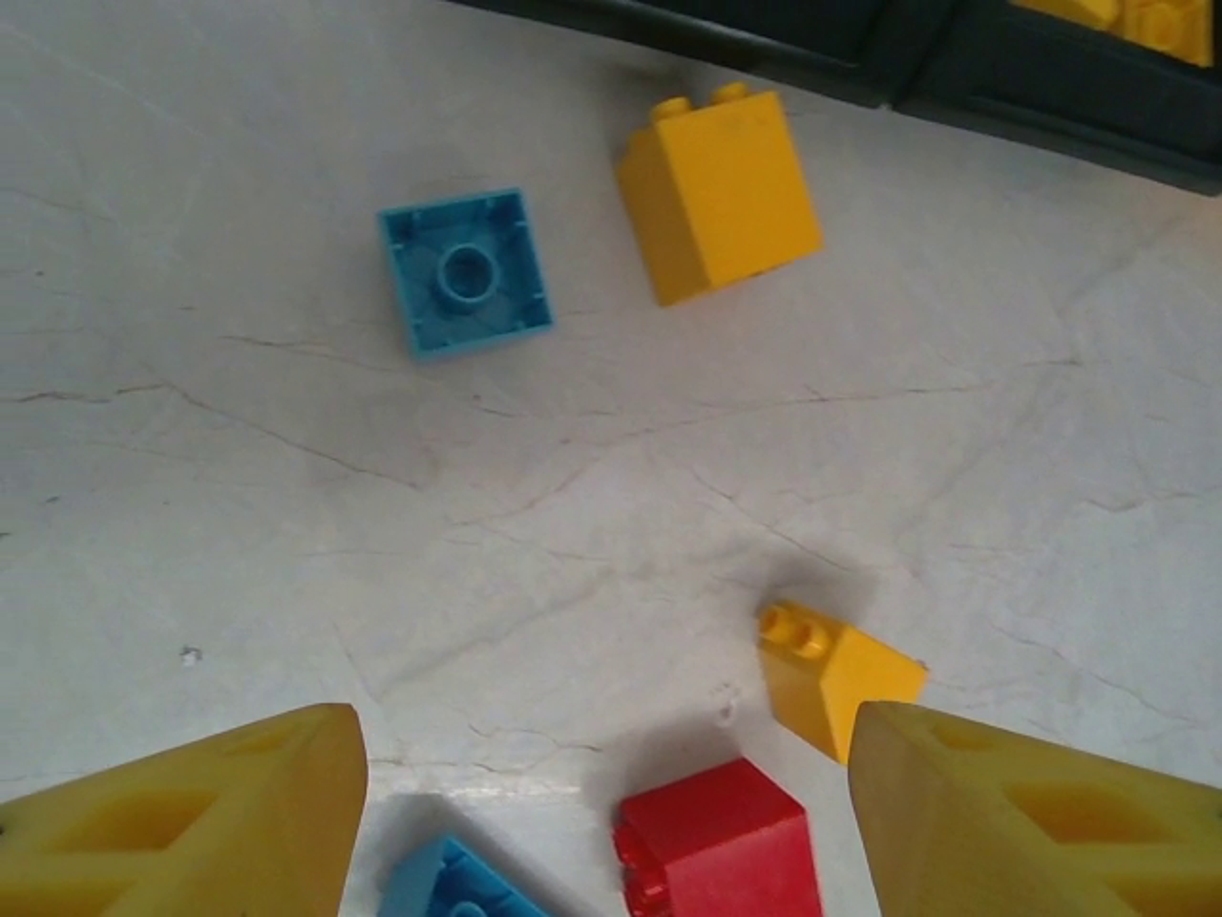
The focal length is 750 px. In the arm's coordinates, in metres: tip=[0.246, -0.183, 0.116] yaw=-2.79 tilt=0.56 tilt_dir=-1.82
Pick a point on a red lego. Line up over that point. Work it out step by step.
Red lego: pixel (716, 843)
Where the gripper would land: (469, 605)
Offset right in the picture ≈ 0.052 m
Offset up in the picture ≈ -0.054 m
Picture right, in the arm's axes = (cos(yaw), sin(yaw)) = (cos(-2.79), sin(-2.79)) = (-0.939, -0.344)
Picture up, in the arm's axes = (-sin(yaw), cos(yaw)) = (0.344, -0.939)
Move = offset right * picture right + offset up * picture up = 0.052 * (-0.939, -0.344) + (-0.054) * (0.344, -0.939) = (-0.067, 0.033) m
New position = tip + move = (0.246, -0.183) + (-0.067, 0.033) = (0.179, -0.150) m
Distance to move = sqrt((-0.067)^2 + 0.033^2) = 0.075 m
Lined up to begin with (within 0.02 m)? 0.075 >= 0.02, so no
